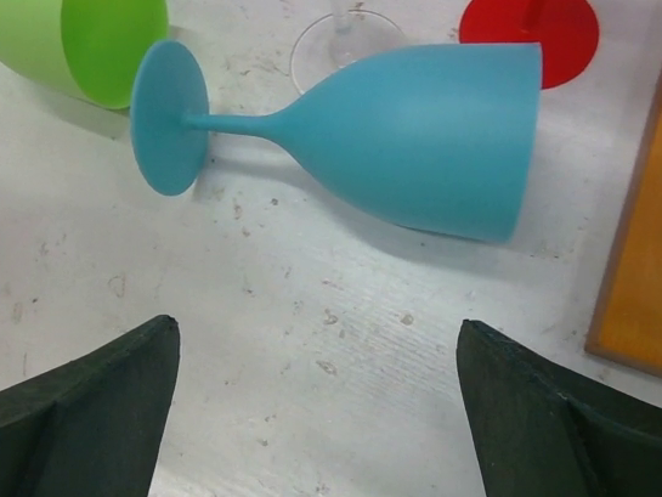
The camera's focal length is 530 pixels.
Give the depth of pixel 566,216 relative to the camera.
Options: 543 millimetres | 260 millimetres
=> 260 millimetres
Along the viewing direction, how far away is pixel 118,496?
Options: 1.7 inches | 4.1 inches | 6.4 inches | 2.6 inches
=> 4.1 inches
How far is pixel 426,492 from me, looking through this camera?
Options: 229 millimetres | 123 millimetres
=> 229 millimetres
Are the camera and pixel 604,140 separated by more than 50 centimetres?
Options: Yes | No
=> No
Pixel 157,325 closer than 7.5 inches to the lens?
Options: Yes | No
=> Yes
